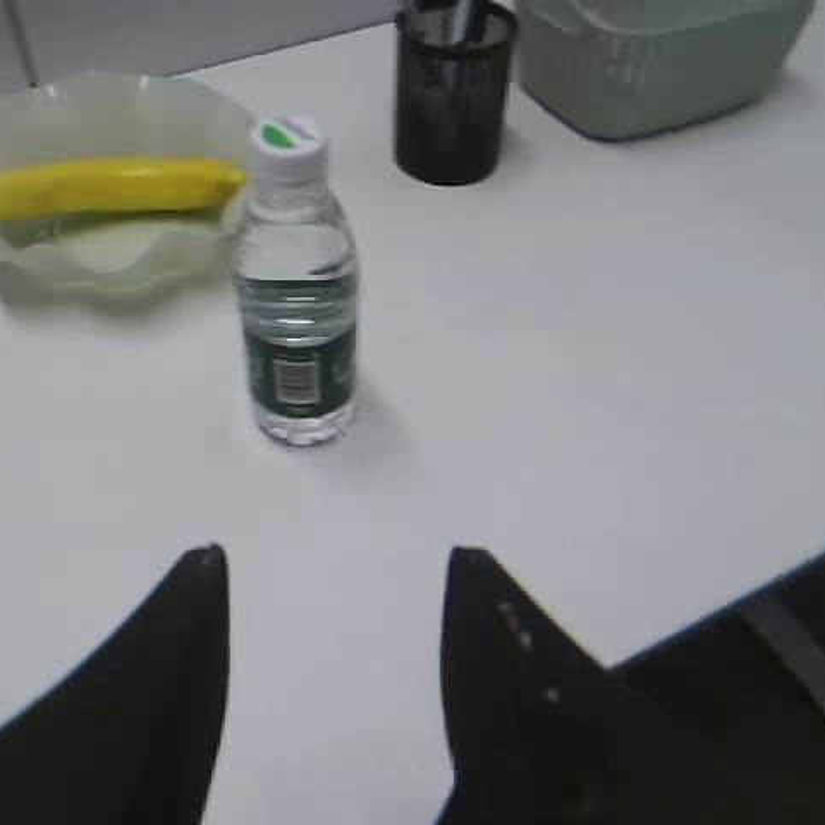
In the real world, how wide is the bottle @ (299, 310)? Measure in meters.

0.056 m

